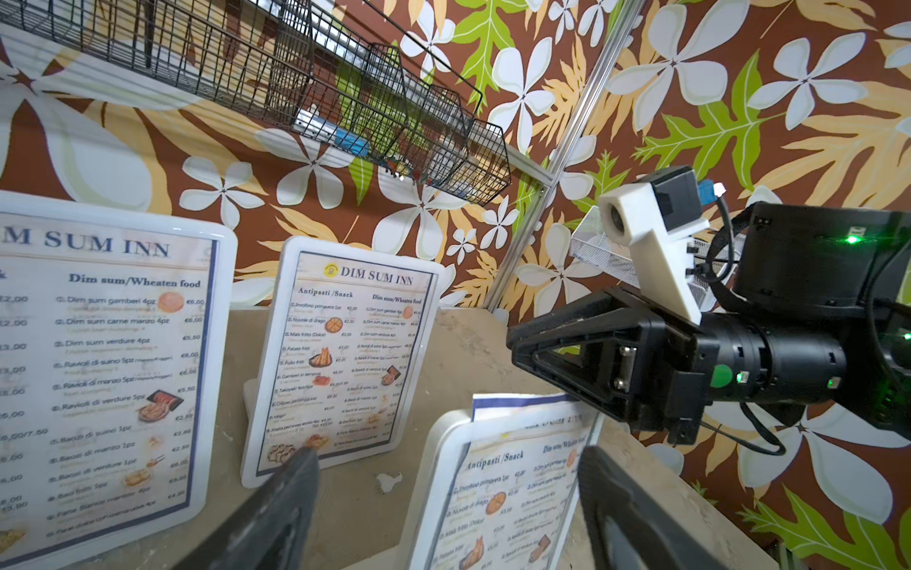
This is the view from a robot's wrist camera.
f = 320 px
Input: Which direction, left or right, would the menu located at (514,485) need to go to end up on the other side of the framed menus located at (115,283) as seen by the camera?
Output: left
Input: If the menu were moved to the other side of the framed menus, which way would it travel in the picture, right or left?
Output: left
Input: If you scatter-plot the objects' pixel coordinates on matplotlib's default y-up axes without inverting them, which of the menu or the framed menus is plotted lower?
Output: the framed menus
